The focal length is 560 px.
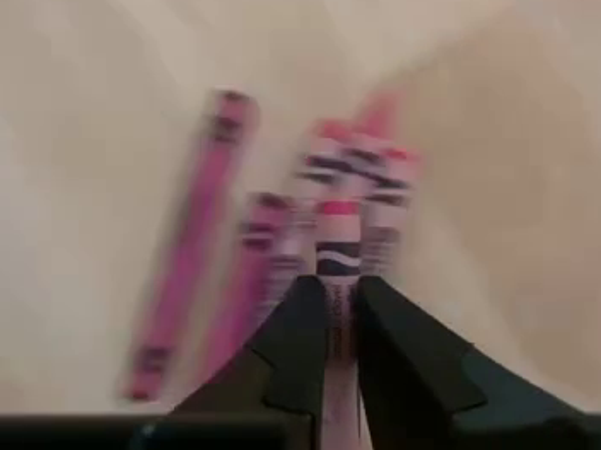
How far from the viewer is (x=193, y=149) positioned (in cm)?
14.6

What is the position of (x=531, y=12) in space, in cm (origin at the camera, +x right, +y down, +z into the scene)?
(6.1, -5.6, 14.4)

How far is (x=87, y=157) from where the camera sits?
0.484 feet

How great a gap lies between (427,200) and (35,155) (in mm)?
106

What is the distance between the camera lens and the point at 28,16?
0.495ft

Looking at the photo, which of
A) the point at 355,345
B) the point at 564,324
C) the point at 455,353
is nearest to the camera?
the point at 455,353

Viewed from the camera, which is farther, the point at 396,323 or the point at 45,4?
the point at 45,4

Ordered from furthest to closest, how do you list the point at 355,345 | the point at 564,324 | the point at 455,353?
the point at 564,324
the point at 355,345
the point at 455,353

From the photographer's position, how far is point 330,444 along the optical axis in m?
0.094

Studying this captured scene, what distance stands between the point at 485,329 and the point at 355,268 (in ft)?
0.178

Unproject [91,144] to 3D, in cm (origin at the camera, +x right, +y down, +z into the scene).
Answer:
(-5.6, -2.2, 14.8)

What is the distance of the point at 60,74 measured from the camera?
0.490 ft

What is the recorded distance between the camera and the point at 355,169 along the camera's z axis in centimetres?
14.3

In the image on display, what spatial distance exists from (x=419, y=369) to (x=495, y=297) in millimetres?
78

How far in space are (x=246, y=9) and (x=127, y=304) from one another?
85 millimetres

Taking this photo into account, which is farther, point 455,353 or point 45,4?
point 45,4

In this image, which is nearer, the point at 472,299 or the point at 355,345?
the point at 355,345

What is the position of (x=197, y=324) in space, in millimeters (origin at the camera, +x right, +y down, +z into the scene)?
(-27, 26, 143)

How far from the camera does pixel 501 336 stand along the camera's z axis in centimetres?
13.9

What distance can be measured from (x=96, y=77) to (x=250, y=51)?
0.140 feet

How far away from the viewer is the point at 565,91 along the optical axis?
14.2cm

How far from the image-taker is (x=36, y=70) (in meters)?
0.150
